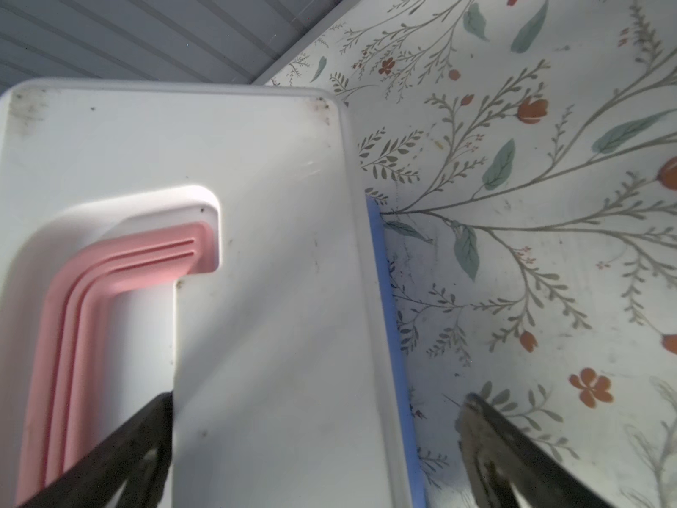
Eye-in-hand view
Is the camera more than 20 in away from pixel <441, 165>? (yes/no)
no
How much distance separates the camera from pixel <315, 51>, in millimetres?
316 mm from the camera.
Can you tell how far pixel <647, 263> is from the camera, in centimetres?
14.8 cm, roughly.
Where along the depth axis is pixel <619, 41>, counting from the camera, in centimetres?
Around 16.0 cm.
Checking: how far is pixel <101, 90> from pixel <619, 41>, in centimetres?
~24.7 cm
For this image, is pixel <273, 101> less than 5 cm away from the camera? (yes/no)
no
